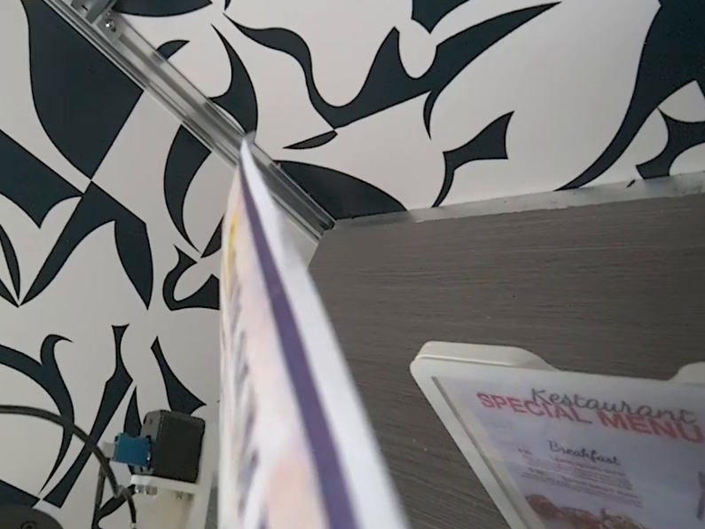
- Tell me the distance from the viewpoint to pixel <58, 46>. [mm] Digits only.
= 641
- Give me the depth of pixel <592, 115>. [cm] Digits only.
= 53.9
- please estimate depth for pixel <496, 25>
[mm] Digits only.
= 500
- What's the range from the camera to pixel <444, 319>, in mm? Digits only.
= 602
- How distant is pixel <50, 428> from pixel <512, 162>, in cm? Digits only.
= 56.4
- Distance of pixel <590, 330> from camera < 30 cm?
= no
